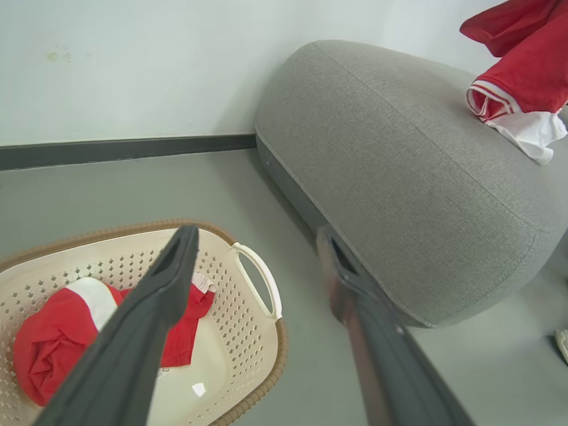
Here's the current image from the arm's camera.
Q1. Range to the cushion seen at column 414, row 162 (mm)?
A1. Around 452 millimetres.

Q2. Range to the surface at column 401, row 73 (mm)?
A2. Around 536 millimetres.

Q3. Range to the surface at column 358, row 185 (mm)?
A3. Around 507 millimetres.

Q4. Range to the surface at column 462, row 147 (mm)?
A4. Around 446 millimetres.

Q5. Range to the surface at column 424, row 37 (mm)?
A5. Around 849 millimetres.

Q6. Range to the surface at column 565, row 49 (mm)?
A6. Around 439 millimetres.

